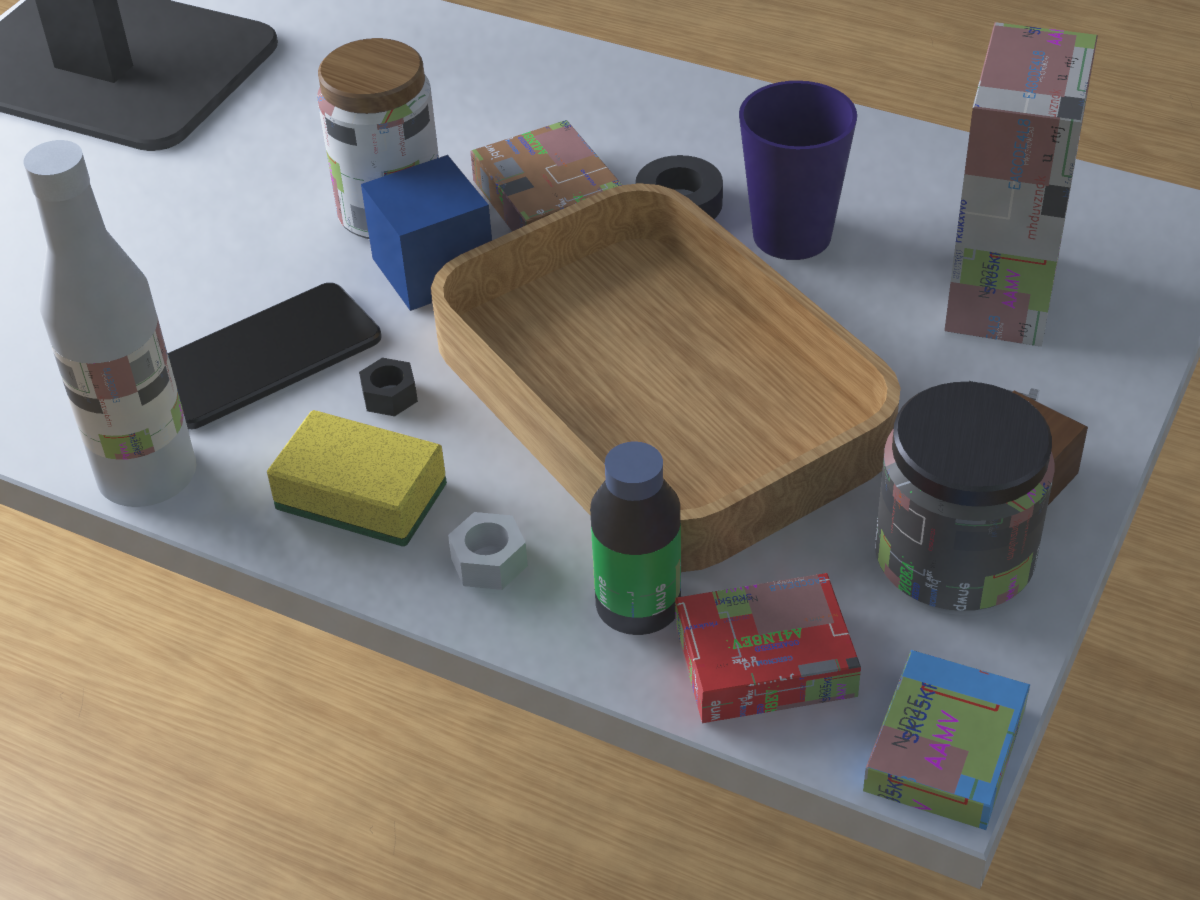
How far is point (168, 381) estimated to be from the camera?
106.5cm

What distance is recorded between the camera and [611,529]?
0.968 m

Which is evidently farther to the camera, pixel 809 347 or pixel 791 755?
pixel 809 347

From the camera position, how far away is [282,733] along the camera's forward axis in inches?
72.00

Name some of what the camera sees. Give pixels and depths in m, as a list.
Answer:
- tray (667, 364): 1.169 m
- cup (795, 174): 1.180 m

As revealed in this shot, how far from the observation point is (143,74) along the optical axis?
1.406 meters

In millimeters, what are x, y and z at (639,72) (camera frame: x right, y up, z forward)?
(30, 284, 1403)

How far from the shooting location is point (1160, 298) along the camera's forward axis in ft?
3.940

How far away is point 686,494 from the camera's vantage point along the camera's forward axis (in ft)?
3.574

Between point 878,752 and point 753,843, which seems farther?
point 753,843

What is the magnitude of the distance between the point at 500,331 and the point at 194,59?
1.303 feet

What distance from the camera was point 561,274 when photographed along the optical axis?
123.4cm

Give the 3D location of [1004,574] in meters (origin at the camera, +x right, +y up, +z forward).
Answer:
(0.217, -0.067, 1.001)

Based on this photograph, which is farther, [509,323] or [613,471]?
[509,323]

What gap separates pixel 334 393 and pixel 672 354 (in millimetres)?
213

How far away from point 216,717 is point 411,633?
0.879m

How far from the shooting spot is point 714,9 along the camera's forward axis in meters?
2.719

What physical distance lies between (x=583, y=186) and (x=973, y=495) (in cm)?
41.7
